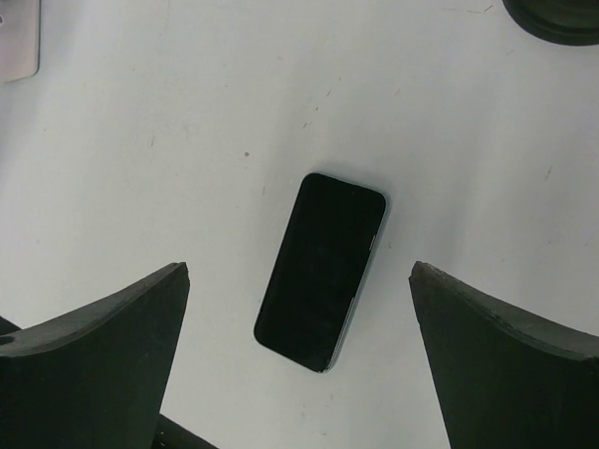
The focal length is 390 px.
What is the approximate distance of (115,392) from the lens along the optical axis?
92 millimetres

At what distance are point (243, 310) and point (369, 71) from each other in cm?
21.9

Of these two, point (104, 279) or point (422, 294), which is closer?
point (422, 294)

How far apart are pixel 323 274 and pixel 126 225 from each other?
207 mm

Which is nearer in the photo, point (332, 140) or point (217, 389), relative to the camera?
point (332, 140)

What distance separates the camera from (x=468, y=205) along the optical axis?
0.271 m

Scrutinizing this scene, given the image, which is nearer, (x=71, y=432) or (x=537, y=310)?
(x=71, y=432)

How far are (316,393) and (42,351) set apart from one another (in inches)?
10.38

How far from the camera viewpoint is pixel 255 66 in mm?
339

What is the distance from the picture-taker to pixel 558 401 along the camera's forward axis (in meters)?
0.063

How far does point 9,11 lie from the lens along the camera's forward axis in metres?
0.462

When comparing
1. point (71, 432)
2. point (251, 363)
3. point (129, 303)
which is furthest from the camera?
point (251, 363)

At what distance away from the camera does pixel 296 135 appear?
321mm

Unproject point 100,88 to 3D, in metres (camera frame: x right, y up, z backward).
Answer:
(-0.207, 0.142, -0.402)

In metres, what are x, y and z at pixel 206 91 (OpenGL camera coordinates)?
(-0.085, 0.122, -0.355)

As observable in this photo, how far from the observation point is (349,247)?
0.289 metres

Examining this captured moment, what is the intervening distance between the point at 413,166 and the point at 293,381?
191 mm

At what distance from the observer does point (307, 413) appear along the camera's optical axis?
301 mm

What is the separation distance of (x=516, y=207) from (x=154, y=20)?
36.9cm

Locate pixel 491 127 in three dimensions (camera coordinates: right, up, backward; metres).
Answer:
(0.135, 0.068, -0.269)

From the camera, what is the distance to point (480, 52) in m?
0.275

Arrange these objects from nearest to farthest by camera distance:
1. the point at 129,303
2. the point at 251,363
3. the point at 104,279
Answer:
1. the point at 129,303
2. the point at 251,363
3. the point at 104,279

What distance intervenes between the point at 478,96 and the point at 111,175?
0.339 meters
